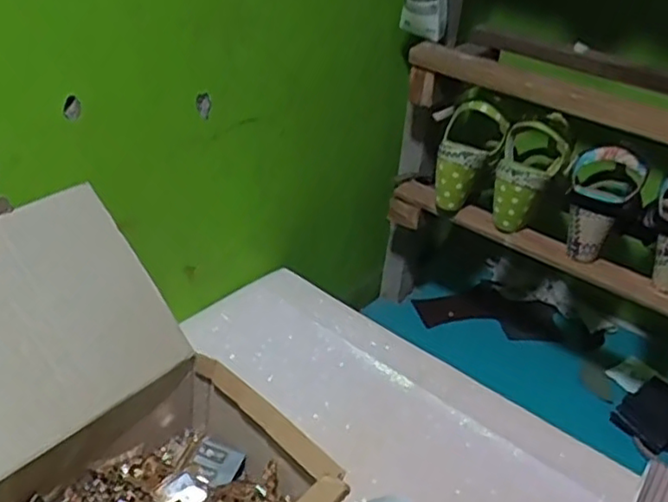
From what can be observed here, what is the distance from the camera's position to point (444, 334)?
1.079m

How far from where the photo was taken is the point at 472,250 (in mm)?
1252

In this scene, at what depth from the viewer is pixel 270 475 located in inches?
23.39

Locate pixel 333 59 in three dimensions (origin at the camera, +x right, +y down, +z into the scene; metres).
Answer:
(-0.001, -0.261, 0.900)

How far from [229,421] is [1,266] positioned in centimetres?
24.6

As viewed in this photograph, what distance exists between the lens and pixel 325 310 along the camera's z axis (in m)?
0.845

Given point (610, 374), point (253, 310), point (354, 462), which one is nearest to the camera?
point (354, 462)

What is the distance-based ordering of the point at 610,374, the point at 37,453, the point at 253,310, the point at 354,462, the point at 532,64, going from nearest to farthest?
the point at 37,453
the point at 354,462
the point at 253,310
the point at 532,64
the point at 610,374

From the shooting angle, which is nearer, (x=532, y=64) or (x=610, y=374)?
(x=532, y=64)

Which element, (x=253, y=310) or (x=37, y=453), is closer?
(x=37, y=453)

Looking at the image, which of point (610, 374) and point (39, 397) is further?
point (610, 374)

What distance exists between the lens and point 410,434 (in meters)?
0.692

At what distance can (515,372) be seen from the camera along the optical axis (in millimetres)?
1037

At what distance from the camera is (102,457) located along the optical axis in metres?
0.605

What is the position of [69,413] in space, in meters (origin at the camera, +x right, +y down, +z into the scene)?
(-0.217, 0.133, 0.543)

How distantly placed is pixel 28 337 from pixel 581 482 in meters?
0.536

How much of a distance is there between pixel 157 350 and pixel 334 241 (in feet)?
1.688

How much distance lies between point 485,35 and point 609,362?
1.826 feet

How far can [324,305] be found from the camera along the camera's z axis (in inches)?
33.62

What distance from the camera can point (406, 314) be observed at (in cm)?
110.4

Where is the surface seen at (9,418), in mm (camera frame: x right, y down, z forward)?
(-255, 132, 522)

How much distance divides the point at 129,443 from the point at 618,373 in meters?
0.751

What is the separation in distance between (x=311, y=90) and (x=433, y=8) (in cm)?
19.5
